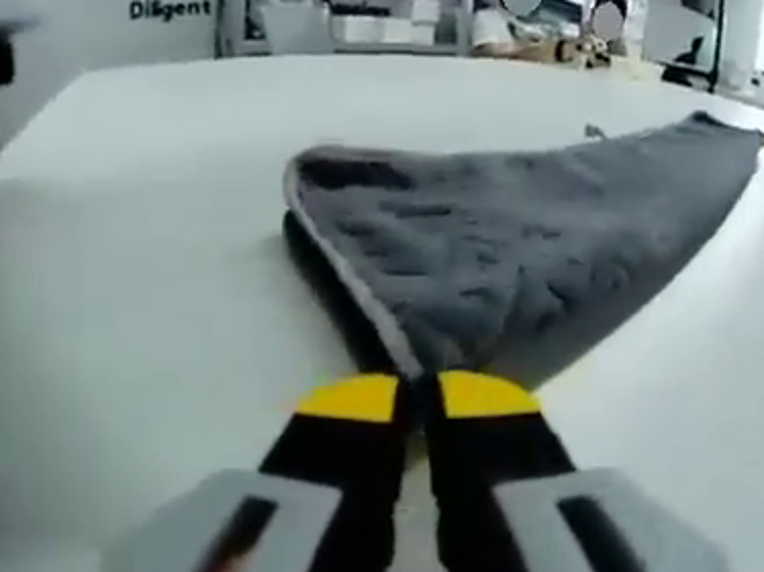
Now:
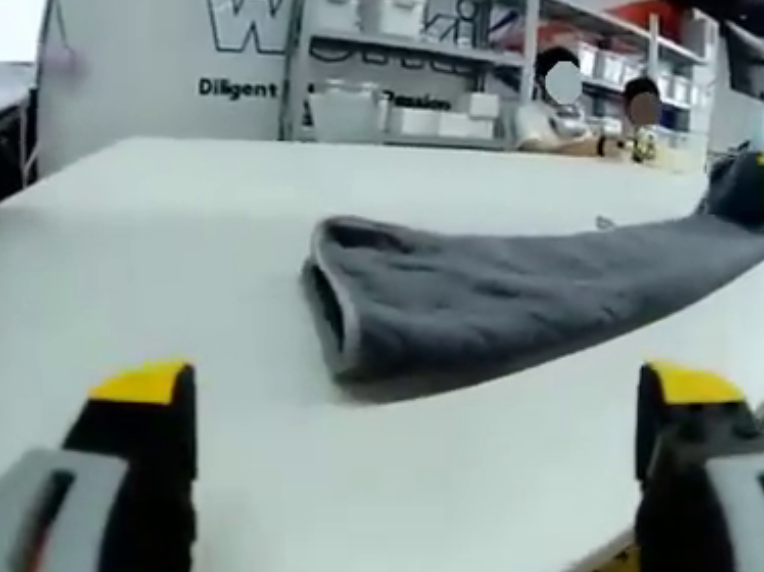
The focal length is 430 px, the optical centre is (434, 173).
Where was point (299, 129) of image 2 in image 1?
[241, 44]
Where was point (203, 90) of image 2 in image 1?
[134, 14]
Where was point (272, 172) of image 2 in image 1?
[273, 90]
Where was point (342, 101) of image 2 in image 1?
[287, 11]
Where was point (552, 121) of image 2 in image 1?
[511, 26]
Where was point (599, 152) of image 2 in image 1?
[558, 55]
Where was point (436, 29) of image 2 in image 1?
out of view
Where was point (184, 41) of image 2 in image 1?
out of view
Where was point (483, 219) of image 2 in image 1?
[532, 130]
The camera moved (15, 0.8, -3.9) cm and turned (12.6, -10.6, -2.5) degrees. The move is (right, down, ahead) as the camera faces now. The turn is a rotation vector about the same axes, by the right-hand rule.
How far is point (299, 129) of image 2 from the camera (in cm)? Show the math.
Match in image 1: (241, 44)
Lens distortion: too large to triangulate
Depth by eye ≈ 225.5 cm
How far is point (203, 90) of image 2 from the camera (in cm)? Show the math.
Match in image 1: (134, 14)
Lens distortion: too large to triangulate
Depth by eye ≈ 242.0 cm
